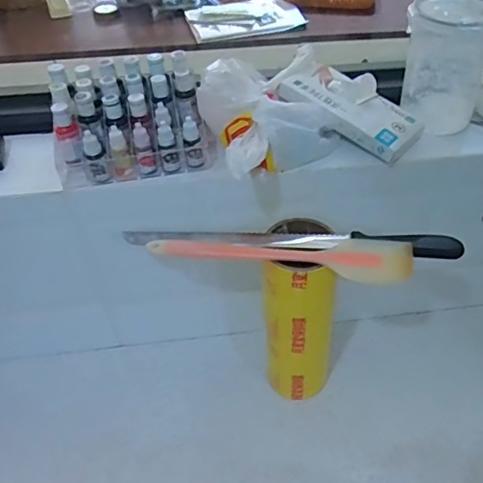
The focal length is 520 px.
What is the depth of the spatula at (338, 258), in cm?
55.3
